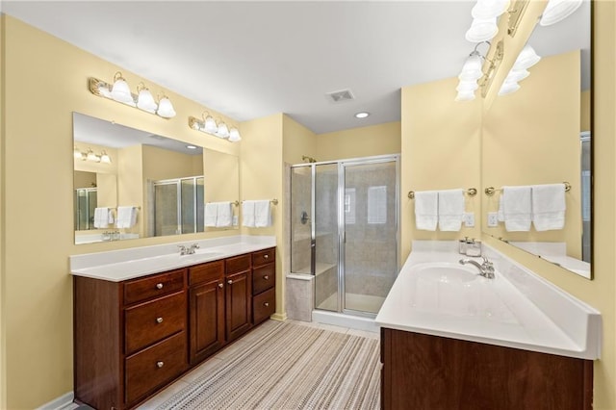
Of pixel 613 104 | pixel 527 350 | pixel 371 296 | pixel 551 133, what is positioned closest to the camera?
pixel 613 104

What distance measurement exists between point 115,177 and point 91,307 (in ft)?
3.31

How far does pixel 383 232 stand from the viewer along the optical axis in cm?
281

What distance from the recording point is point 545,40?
1.01 m

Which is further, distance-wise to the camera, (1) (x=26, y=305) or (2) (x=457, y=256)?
(2) (x=457, y=256)

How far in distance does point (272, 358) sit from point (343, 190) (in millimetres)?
1807

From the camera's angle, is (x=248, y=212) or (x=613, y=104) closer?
(x=613, y=104)

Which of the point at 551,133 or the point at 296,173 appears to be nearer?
the point at 551,133

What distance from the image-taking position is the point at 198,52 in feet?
6.18

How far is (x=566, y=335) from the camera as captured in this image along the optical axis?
0.78 metres

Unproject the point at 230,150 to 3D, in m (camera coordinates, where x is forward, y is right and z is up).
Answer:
(3.15, -0.94, 0.66)

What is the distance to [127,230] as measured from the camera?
2.14 meters

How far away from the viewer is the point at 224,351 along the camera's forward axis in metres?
2.29

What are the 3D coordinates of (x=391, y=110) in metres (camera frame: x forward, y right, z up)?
(3.00, 0.96, 1.10)

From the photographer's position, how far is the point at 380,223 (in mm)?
2822

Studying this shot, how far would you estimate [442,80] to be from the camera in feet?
7.47

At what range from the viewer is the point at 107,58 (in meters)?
1.93

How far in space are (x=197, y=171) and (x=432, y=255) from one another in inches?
95.6

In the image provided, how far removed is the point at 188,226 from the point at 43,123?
136 centimetres

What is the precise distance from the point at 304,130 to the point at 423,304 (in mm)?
2957

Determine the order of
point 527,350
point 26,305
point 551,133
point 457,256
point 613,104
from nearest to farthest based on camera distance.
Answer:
point 613,104
point 527,350
point 551,133
point 26,305
point 457,256

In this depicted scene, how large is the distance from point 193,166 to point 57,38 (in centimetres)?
134

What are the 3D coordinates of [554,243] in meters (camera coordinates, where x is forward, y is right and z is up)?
(0.94, 0.89, -0.14)
